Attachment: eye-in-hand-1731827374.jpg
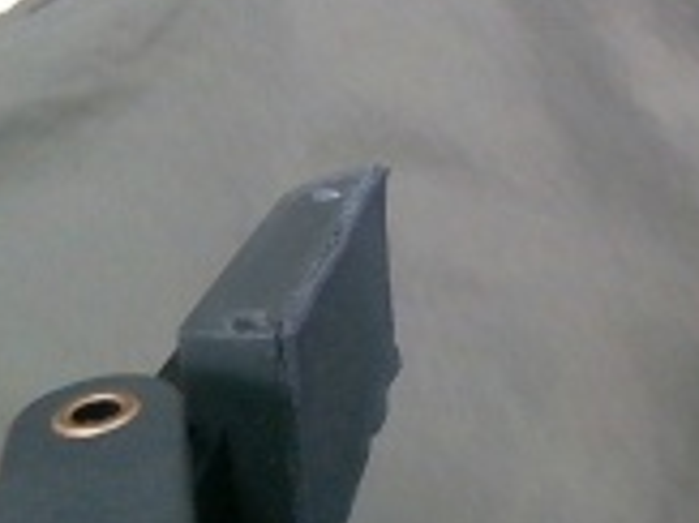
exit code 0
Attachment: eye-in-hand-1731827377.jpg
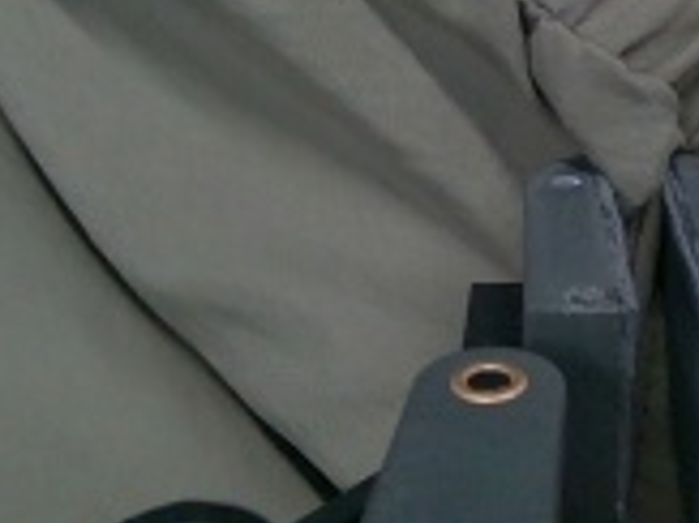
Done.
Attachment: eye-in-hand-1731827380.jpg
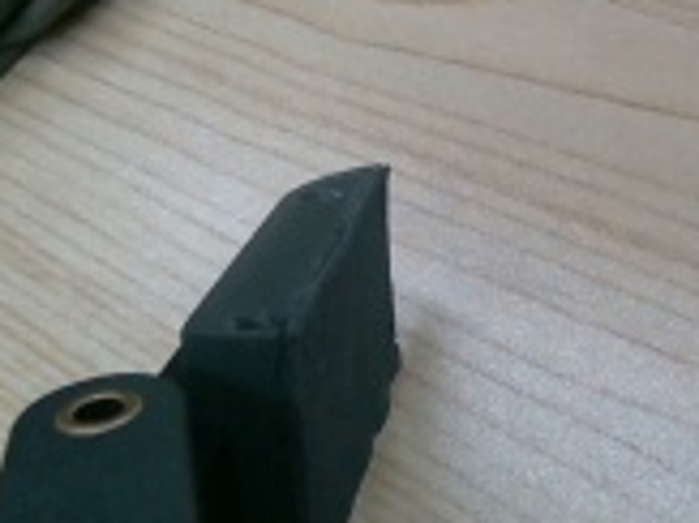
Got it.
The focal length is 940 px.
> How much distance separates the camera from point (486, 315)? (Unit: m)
roughly 0.112 m
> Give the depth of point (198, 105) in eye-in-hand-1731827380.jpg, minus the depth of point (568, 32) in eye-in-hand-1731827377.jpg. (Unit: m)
0.037 m
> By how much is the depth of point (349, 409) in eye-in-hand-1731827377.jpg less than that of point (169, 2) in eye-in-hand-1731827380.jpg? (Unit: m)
0.044 m
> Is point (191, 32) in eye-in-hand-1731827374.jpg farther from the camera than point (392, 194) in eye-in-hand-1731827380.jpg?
yes
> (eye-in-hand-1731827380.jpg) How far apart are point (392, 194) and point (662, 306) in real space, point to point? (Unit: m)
roughly 0.038 m
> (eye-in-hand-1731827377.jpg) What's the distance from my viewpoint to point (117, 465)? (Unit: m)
roughly 0.113 m
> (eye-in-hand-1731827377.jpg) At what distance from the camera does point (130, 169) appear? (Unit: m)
roughly 0.133 m
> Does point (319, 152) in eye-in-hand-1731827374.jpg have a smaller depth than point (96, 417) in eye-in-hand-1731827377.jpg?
no
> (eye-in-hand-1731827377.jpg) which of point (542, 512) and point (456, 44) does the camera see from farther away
point (456, 44)
